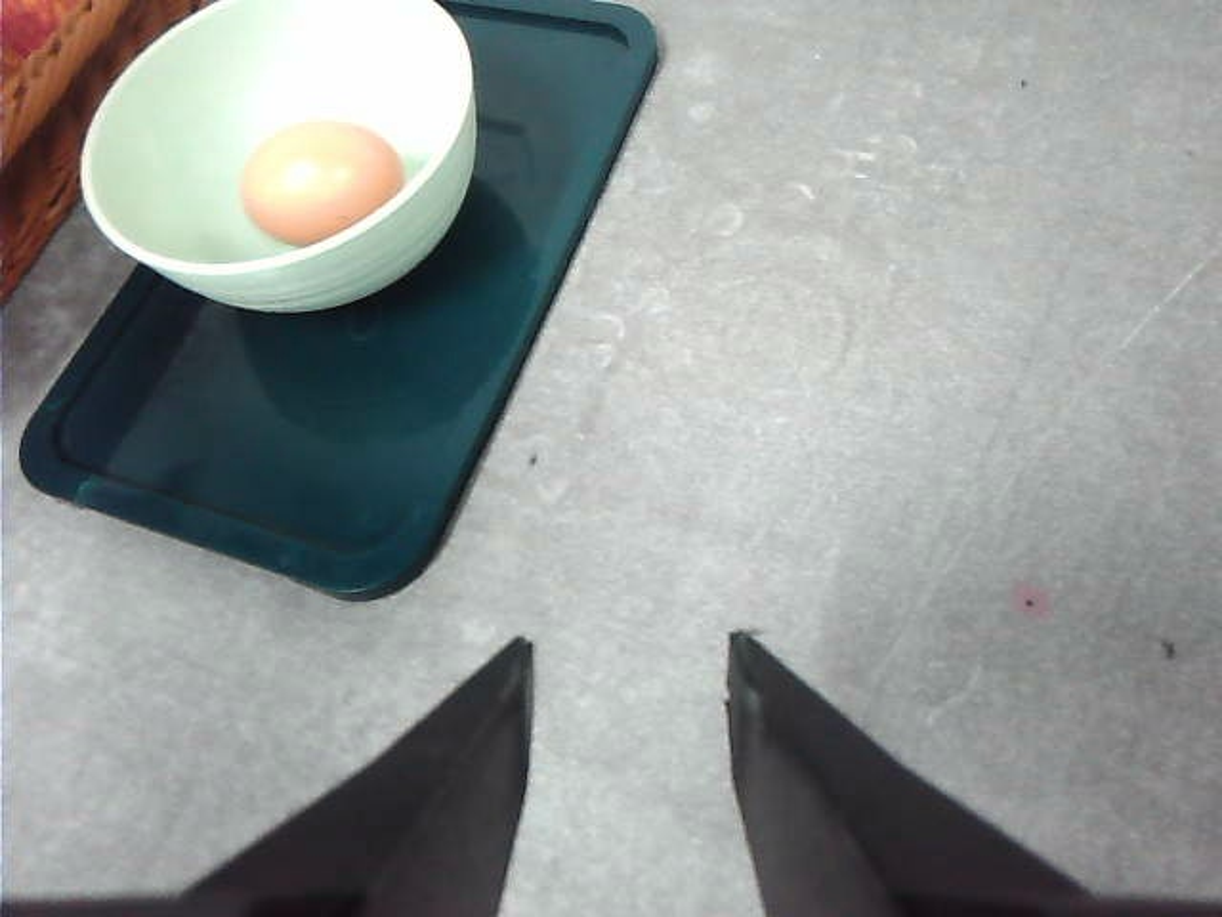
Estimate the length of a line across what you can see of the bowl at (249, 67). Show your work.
Real size ≈ 12.8 cm
Edges: (83, 155), (474, 155)
Size in pixels = 474 - 83 = 391 px
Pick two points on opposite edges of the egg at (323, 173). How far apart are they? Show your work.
Real size ≈ 5.4 cm
Edges: (247, 212), (387, 142)
Size in pixels = √((387 - 247)² + (212 - 142)²) = 157 px
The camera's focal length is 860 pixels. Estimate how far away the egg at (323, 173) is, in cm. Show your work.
Distance = focal length · real size / size in pixels = 860 · 5.4 / 157 = 29.6 cm
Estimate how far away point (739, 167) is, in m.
0.33
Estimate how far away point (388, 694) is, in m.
0.26
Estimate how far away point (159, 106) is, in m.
0.31
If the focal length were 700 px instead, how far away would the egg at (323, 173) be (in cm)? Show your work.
Distance = focal length · real size / size in pixels = 700 · 5.4 / 157 = 24.1 cm
